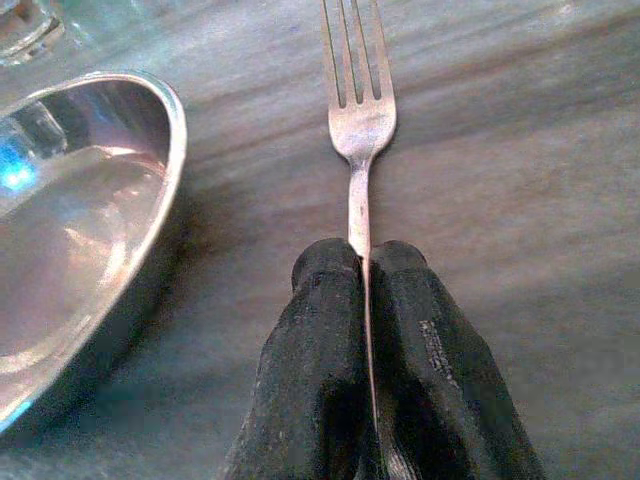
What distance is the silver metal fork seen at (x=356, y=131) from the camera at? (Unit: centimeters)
12.8 centimeters
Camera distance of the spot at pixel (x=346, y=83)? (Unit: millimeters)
143 millimeters
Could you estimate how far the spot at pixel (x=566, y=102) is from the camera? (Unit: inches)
4.3 inches
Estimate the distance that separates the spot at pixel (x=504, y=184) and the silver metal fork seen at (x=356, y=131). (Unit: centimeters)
4.8 centimeters
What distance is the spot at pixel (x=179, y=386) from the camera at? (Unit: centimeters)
10.0 centimeters
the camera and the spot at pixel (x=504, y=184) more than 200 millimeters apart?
no
